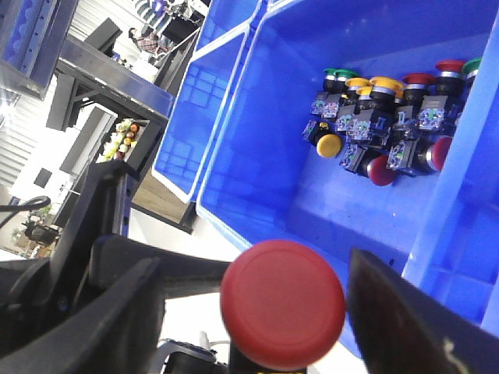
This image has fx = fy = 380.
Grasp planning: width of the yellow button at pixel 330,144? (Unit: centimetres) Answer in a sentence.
Measured across, the yellow button at pixel 330,144 comes to 3.5 centimetres.
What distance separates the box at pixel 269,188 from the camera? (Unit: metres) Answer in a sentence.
Seen from the camera, the box at pixel 269,188 lies at a depth of 0.612 metres.
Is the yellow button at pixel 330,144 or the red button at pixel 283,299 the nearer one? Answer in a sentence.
In this photo, of the yellow button at pixel 330,144 and the red button at pixel 283,299, the one closer to the camera is the red button.
